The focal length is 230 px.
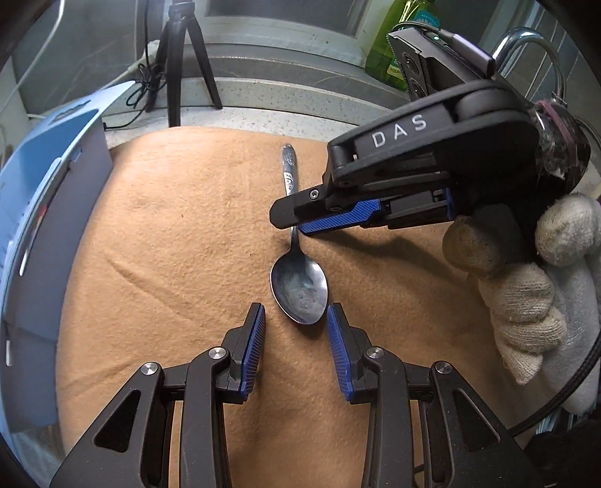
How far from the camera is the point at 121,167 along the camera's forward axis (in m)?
0.151

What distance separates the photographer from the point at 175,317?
0.365 feet

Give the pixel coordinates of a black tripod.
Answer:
[180,56]

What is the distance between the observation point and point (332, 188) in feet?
0.346

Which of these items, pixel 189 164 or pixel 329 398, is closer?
pixel 329 398

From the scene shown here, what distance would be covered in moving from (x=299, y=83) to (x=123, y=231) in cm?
31.7

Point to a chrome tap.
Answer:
[524, 36]

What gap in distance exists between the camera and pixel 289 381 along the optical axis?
110 mm

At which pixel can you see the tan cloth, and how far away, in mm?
[180,240], 134 mm

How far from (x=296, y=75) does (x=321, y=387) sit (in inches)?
14.93

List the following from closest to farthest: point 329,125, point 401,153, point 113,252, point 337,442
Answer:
1. point 401,153
2. point 337,442
3. point 113,252
4. point 329,125

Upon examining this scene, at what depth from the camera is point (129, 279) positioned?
112 millimetres

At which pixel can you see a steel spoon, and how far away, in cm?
(298,291), 13.3 cm

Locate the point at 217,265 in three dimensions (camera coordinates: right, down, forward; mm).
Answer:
(-47, 9, 133)

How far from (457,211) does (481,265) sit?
0.030m

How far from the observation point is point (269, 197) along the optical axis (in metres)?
0.169

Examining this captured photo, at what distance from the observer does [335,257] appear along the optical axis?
0.155 m

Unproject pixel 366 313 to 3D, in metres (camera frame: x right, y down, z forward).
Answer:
(0.045, 0.040, 0.139)

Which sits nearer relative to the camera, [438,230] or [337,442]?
[337,442]

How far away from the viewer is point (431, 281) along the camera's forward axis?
163 millimetres

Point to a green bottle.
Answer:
[381,57]

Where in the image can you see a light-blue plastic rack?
[41, 210]

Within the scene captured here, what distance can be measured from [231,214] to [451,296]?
0.611 feet
